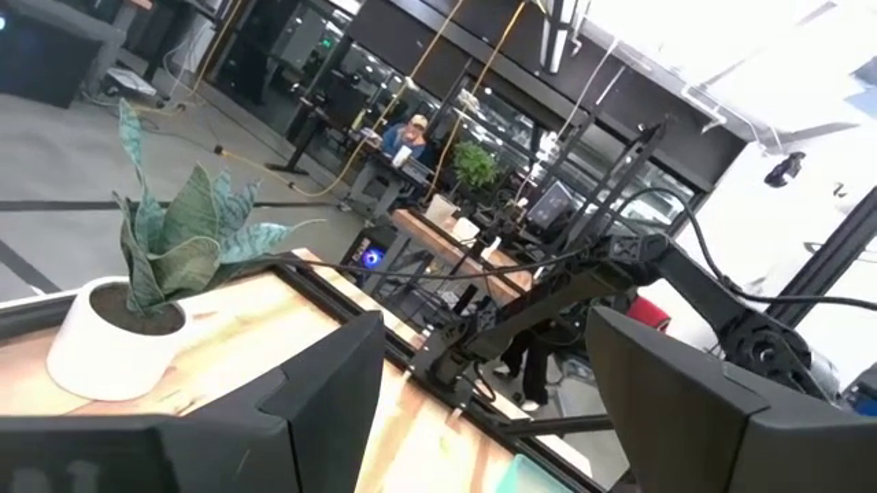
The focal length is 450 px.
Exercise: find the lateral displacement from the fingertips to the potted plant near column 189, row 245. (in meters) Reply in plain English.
To be in line with the potted plant near column 189, row 245, the fingertips should slide 0.209m left.
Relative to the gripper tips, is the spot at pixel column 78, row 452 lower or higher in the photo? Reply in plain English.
The spot at pixel column 78, row 452 is lower in the photo.
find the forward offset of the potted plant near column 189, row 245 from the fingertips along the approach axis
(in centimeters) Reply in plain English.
Looking down the gripper's axis, the fingertips are behind the potted plant near column 189, row 245 by 22.8cm.
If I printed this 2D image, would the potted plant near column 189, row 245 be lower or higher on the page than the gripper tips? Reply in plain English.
The potted plant near column 189, row 245 is higher in the 2D image.
